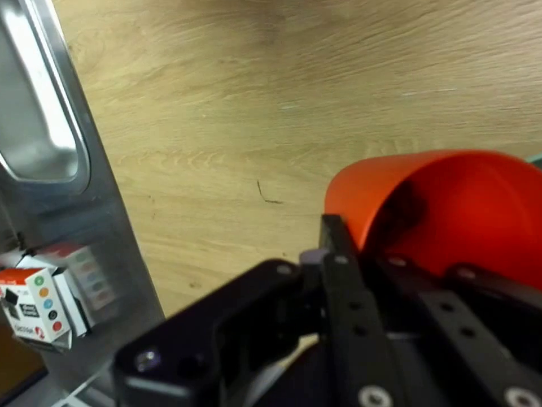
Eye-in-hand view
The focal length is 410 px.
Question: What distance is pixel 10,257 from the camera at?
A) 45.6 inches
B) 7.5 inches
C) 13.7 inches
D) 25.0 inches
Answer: A

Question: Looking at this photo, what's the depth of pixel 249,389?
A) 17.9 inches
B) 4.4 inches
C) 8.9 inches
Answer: B

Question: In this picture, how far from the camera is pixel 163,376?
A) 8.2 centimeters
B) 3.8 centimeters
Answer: A

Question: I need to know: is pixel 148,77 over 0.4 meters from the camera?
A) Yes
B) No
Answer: A

